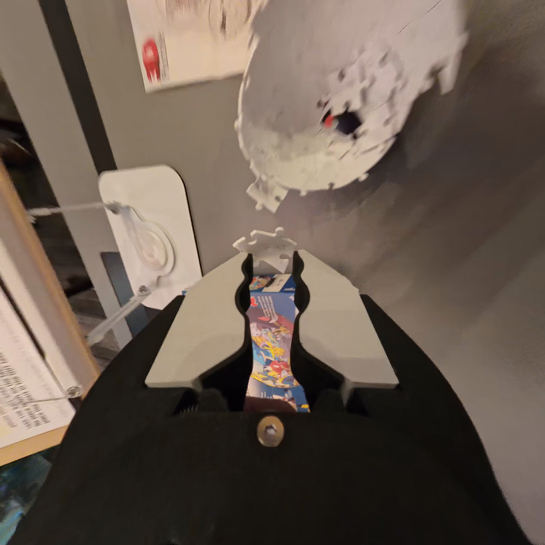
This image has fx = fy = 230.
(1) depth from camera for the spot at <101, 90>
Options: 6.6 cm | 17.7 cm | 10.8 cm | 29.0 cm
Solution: 29.0 cm
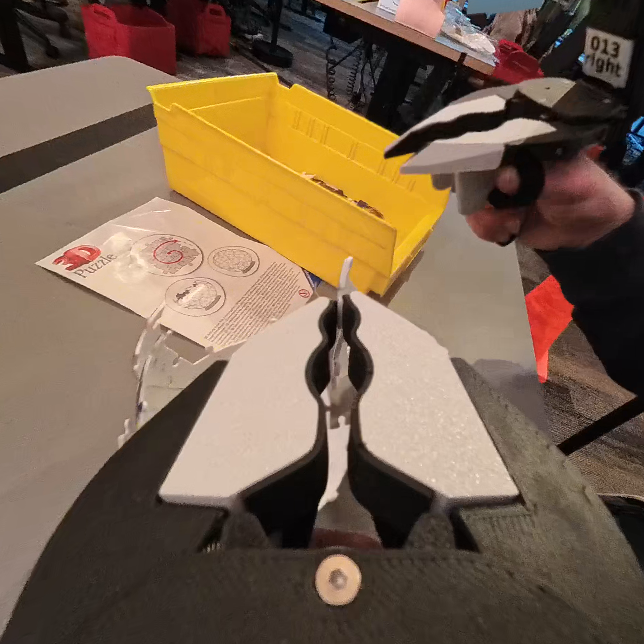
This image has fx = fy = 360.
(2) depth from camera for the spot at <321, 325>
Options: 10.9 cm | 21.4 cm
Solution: 10.9 cm
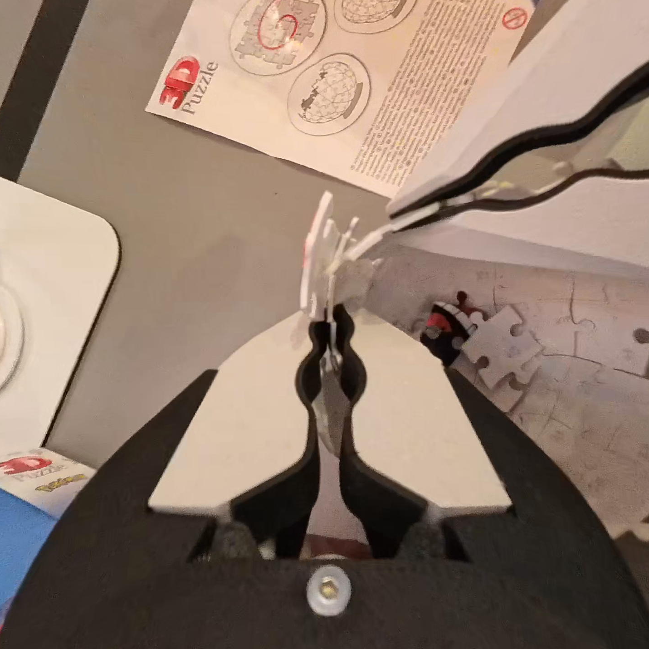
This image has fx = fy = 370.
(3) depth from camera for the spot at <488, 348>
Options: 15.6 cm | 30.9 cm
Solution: 15.6 cm
